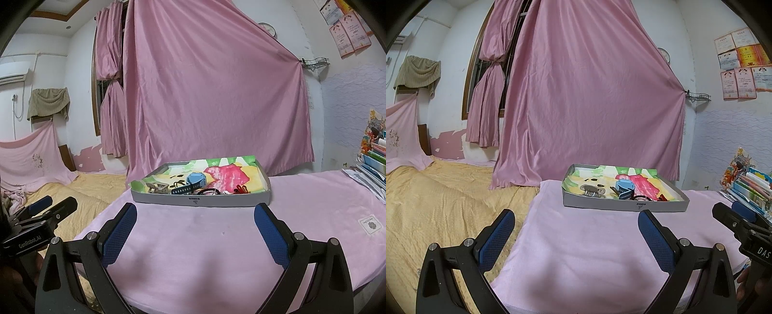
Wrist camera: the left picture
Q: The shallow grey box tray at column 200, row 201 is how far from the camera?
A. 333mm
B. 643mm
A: A
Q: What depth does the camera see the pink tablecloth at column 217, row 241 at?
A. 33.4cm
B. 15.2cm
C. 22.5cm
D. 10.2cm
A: C
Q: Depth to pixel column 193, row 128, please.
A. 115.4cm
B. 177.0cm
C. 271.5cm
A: A
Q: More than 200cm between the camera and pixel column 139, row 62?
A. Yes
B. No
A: B
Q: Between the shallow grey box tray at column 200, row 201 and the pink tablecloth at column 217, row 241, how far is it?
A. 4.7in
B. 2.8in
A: A
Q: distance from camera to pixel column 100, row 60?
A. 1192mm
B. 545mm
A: A
